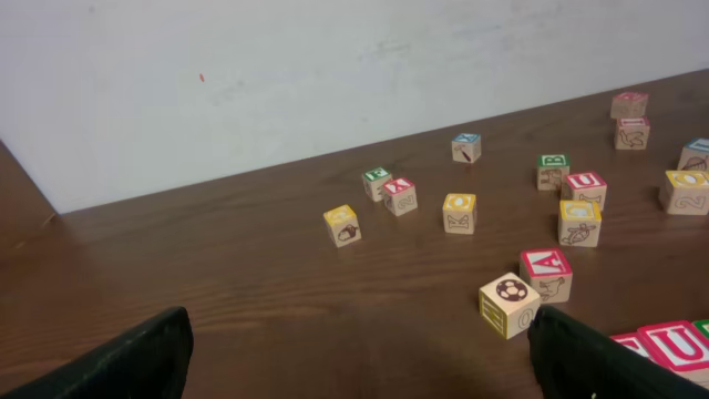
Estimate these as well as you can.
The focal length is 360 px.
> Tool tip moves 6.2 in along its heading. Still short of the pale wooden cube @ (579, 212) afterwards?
yes
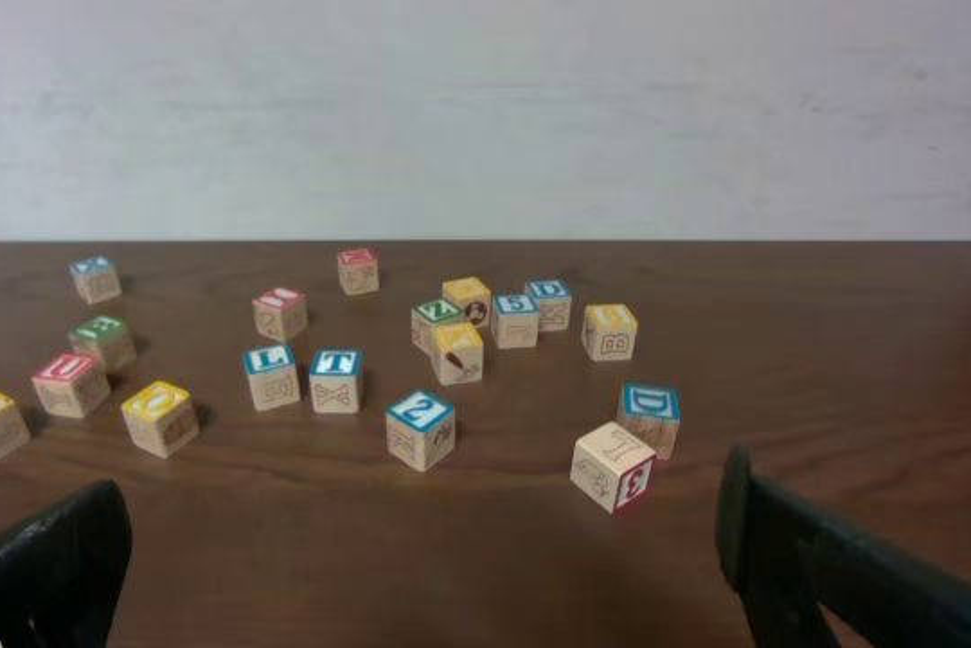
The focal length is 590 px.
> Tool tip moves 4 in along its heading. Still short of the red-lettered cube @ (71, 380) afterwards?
yes
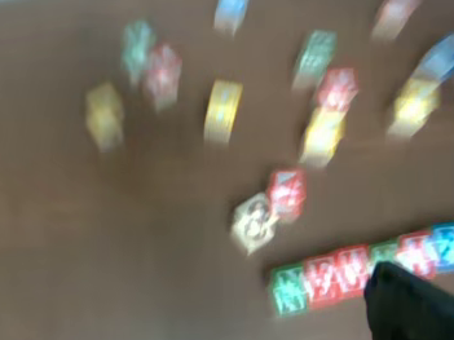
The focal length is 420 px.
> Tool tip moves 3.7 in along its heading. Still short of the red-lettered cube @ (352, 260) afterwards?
yes
